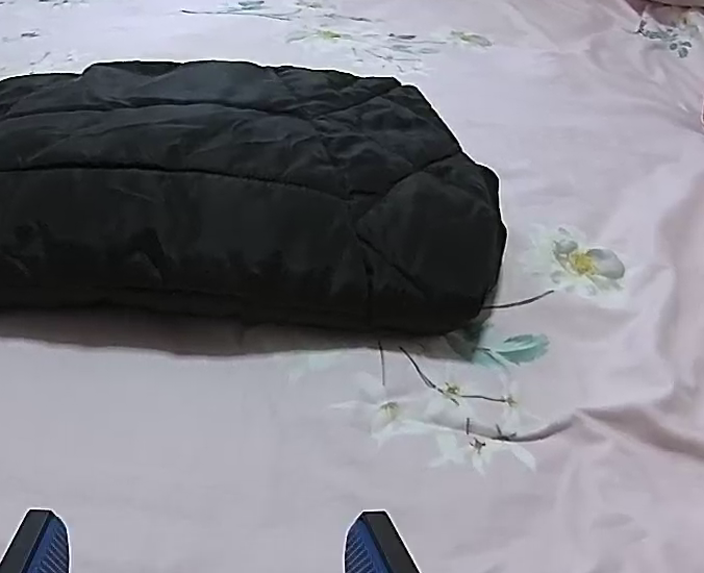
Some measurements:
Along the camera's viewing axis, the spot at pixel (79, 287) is 357 millimetres out.
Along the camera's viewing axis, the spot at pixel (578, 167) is 643 millimetres out.
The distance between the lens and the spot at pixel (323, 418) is 352 millimetres.
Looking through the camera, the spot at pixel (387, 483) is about 324 millimetres away.
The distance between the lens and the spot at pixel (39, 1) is 1000 millimetres.
